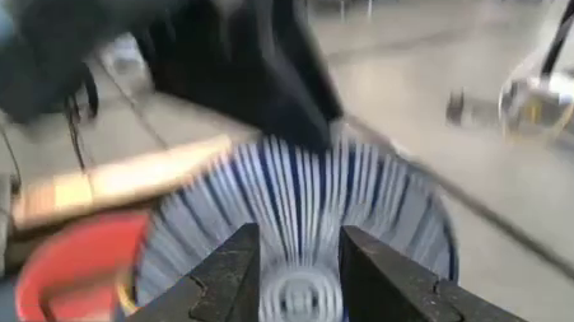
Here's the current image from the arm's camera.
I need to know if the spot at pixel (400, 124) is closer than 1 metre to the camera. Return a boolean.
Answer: False
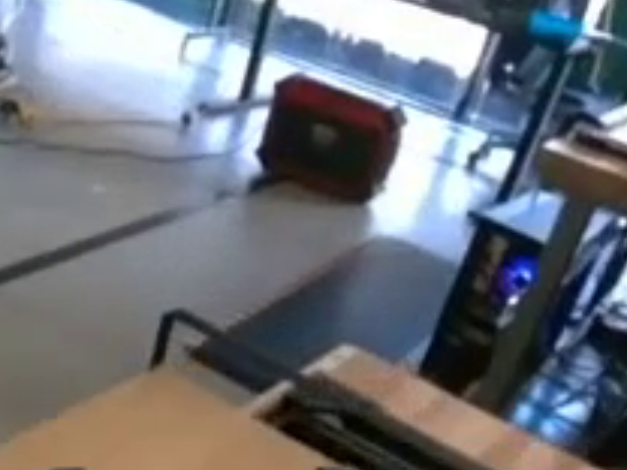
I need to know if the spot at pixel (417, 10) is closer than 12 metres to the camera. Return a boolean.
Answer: True
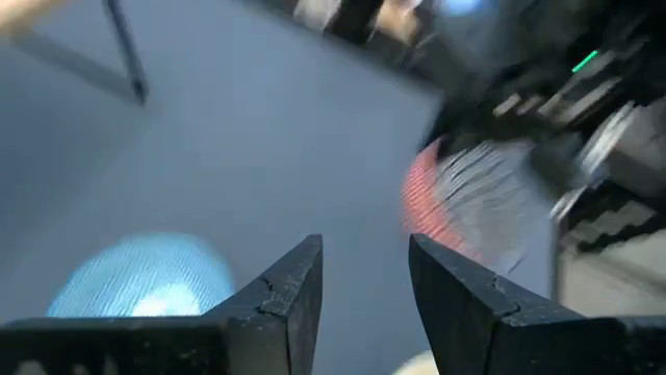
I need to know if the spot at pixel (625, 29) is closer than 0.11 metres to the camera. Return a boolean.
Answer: False
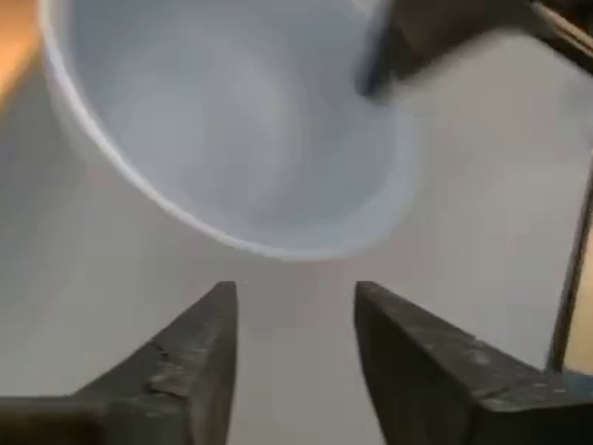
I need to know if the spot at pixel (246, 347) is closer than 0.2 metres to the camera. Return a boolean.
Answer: False
